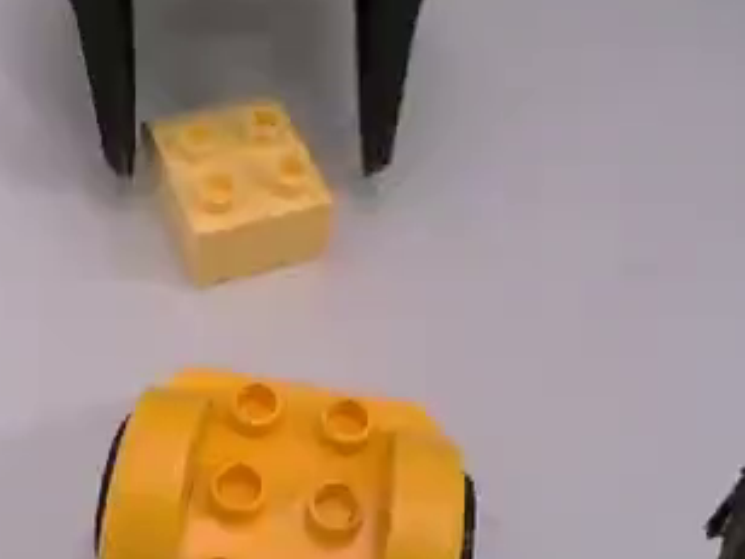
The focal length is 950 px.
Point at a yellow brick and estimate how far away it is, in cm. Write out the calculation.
Position in the image: (245, 197)
Opposite edges: (224, 110), (264, 270)
Span in pixels = sqrt((264 - 224)^2 + (270 - 110)^2) = 165 px
Actual span ≈ 3.9 cm
Depth = focal length * actual span / span in pixels = 950 * 3.9 / 165 = 22.5 cm
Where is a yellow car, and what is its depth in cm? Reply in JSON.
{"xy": [284, 536], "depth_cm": 15.2}
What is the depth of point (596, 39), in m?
0.281
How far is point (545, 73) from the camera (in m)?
0.270
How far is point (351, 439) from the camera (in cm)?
16.0
